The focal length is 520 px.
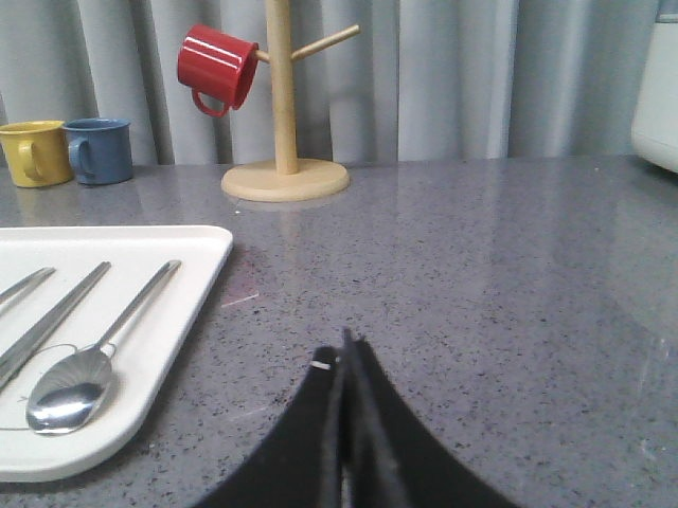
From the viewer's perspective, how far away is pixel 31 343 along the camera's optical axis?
0.997 ft

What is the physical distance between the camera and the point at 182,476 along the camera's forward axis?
0.711 ft

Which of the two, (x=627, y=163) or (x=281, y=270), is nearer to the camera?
(x=281, y=270)

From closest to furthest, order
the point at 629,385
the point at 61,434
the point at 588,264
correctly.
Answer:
the point at 61,434 < the point at 629,385 < the point at 588,264

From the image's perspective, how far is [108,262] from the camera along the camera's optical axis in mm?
404

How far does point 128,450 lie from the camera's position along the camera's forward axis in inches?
9.09

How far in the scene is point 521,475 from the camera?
8.36 inches

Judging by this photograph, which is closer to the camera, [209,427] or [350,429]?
[350,429]

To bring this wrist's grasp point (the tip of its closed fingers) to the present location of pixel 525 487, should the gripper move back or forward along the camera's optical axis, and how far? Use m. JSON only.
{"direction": "forward", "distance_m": 0.090}

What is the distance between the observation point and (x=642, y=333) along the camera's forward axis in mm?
303

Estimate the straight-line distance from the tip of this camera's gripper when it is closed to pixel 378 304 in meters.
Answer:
0.228

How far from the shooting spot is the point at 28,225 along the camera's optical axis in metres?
0.498

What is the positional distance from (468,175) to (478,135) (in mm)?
99

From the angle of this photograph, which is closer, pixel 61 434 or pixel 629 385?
pixel 61 434

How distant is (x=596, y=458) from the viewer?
0.219 m

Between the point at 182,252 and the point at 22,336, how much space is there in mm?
140

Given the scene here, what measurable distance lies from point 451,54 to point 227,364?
0.519 m

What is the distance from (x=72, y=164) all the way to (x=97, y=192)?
46mm

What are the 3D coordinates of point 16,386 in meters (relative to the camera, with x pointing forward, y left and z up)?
(0.274, 0.166, -0.076)

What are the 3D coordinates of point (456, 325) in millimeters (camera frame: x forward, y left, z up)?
(316, -73, -51)

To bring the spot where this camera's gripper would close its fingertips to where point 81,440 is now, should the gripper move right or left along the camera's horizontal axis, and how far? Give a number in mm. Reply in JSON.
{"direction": "left", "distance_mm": 117}

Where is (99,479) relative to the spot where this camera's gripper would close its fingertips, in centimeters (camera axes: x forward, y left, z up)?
(10.0, 10.0, -6.6)

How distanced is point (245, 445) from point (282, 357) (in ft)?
0.216

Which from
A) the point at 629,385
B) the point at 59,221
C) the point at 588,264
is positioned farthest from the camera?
the point at 59,221

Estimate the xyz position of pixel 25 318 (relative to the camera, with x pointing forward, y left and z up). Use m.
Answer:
(0.338, 0.199, -0.049)

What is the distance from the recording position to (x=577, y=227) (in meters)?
0.462

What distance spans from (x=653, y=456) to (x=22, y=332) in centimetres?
34.1
